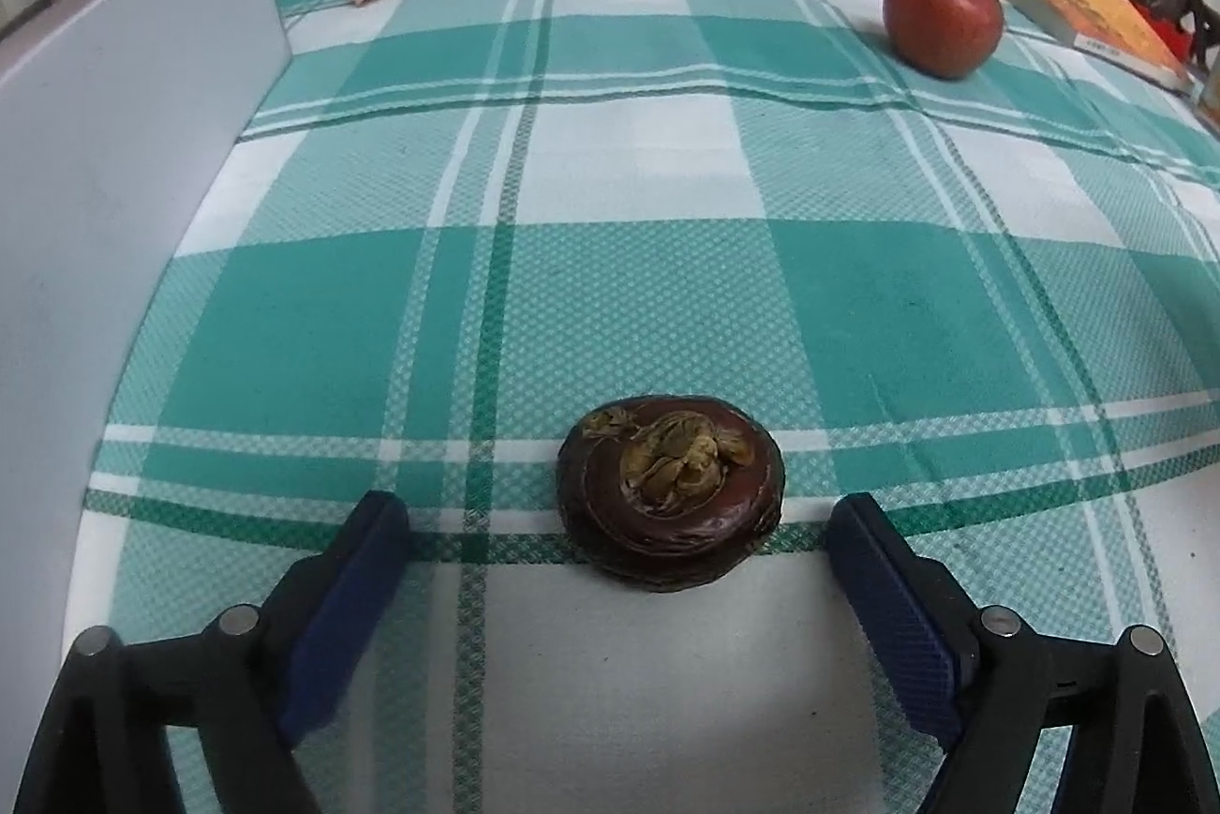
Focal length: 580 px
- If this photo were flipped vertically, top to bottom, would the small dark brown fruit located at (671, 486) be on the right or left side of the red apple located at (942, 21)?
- Left
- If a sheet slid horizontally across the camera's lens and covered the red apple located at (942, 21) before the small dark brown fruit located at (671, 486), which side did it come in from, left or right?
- Right
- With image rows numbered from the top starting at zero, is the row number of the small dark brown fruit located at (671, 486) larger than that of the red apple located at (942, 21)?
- Yes
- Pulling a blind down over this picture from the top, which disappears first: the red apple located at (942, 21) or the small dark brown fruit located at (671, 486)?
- The red apple
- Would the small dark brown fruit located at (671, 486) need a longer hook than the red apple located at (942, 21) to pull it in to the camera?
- No
